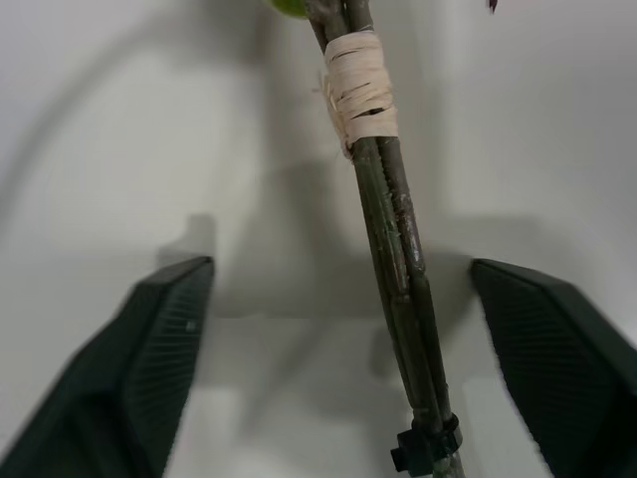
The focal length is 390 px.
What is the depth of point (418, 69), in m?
0.10
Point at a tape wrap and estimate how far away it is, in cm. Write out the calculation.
Location: (359, 92)
Edges: (343, 36), (369, 136)
Apparent size = sqrt((369 - 343)^2 + (136 - 36)^2) = 103 px
True size ≈ 2.2 cm
Depth = focal length * true size / apparent size = 390 * 2.2 / 103 = 8.3 cm
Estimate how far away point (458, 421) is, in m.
0.09
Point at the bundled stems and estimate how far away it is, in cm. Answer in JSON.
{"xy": [397, 268], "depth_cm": 8.5}
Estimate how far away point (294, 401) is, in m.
0.11
